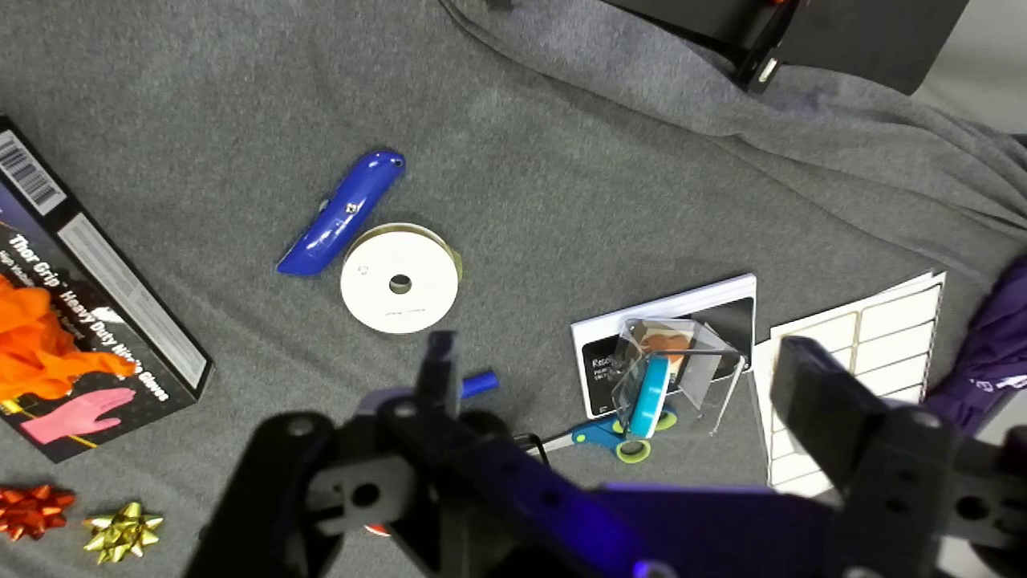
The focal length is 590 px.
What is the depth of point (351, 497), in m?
0.112
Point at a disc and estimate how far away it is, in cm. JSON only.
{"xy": [377, 294], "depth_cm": 52.0}
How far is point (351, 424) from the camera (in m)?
0.118
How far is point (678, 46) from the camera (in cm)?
47.3
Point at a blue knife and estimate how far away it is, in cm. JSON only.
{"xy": [342, 213], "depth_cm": 48.5}
